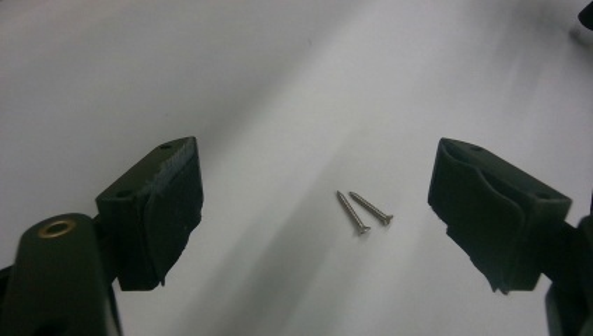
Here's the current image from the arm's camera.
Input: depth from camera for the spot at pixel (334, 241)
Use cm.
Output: 14.6 centimetres
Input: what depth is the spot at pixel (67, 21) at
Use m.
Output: 0.165 metres
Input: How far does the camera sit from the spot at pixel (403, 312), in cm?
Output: 13.8 centimetres
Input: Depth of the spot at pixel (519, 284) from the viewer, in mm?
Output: 70 millimetres
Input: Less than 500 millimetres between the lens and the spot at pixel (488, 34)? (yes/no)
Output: yes
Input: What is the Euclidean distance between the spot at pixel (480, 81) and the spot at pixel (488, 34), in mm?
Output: 57 millimetres
